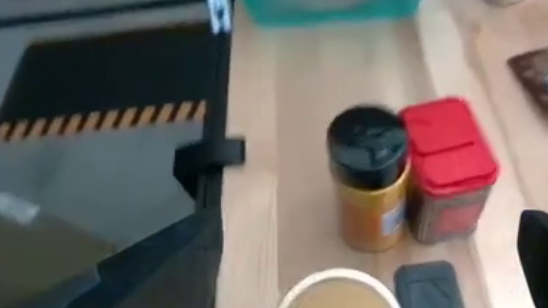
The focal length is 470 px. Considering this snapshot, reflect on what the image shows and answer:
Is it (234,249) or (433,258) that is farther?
(234,249)

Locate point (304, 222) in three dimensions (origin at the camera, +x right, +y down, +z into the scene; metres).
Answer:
(0.024, 0.051, 0.348)

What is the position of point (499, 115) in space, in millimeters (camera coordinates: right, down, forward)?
(186, -32, 363)

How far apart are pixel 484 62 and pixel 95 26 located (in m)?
1.808

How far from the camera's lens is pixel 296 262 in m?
0.331

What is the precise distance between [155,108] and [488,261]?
1422 millimetres

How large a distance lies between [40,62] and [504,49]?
5.978ft

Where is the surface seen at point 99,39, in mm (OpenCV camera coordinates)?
(-662, -442, 1858)

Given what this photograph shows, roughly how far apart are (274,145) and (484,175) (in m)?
0.184

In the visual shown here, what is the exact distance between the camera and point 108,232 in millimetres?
1353

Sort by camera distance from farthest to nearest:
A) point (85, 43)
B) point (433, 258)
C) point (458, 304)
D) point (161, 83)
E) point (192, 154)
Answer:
point (85, 43) → point (161, 83) → point (192, 154) → point (433, 258) → point (458, 304)

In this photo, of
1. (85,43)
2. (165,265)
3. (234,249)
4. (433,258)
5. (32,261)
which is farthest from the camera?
(85,43)

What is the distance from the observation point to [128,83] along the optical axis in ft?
5.542

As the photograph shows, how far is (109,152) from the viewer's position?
5.007 feet

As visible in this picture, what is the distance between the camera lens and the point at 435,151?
0.868 feet

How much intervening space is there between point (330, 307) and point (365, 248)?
12.4cm

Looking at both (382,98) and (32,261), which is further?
(32,261)

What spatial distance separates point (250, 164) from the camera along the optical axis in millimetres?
386

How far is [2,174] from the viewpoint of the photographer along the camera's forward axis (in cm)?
156.1

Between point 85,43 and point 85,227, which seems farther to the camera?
point 85,43

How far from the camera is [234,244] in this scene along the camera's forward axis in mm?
350

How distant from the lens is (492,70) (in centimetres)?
38.9

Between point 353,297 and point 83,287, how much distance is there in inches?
6.00
